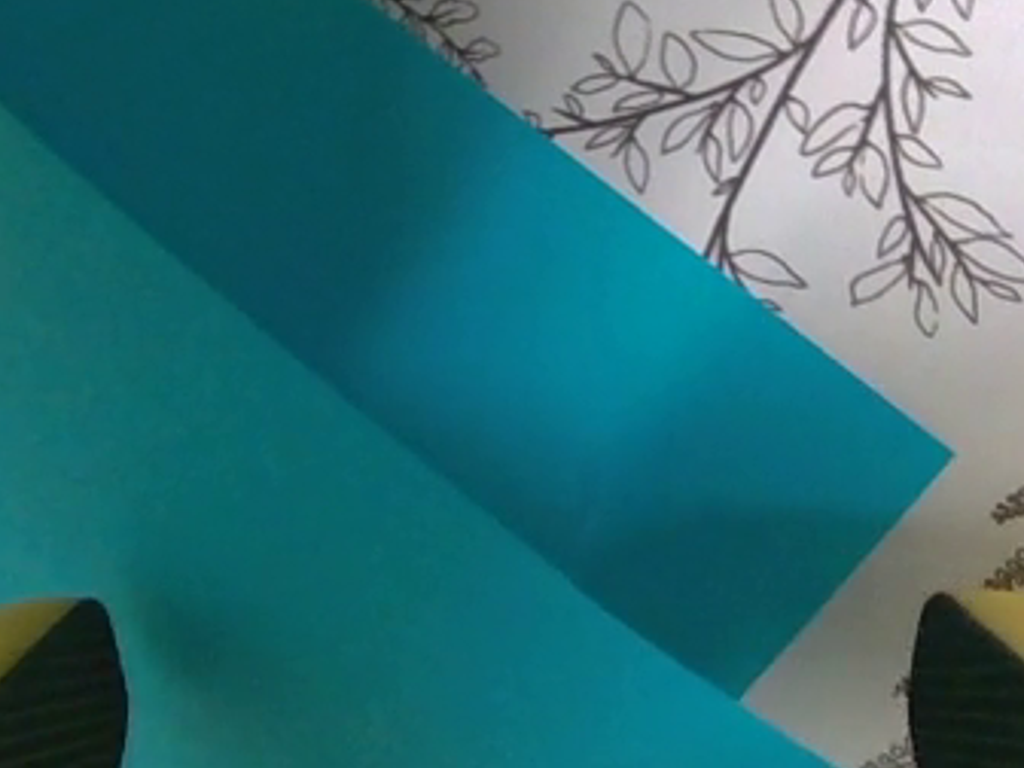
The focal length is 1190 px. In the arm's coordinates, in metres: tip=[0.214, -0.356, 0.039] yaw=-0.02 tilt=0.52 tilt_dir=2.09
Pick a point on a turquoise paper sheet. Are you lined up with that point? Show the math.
Turquoise paper sheet: pixel (681, 455)
Where the gripper would land: (579, 563)
Gap right in the image ≈ 0.010 m
Gap up in the image ≈ 0.011 m
Image right, in the arm's axes = (cos(yaw), sin(yaw)) = (cos(-0.02), sin(-0.02)) = (1.000, -0.020)
Image up, in the arm's axes = (-sin(yaw), cos(yaw)) = (0.020, 1.000)
Move = gap right × image right + gap up × image up = 0.010 × (1.000, -0.020) + 0.011 × (0.020, 1.000) = (0.010, 0.011) m
New position = tip + move = (0.214, -0.356) + (0.010, 0.011) = (0.224, -0.345) m
Distance to move = √(0.010² + 0.011²) = 0.015 m
Lined up (within 0.02 m)? 0.015 < 0.02, so yes
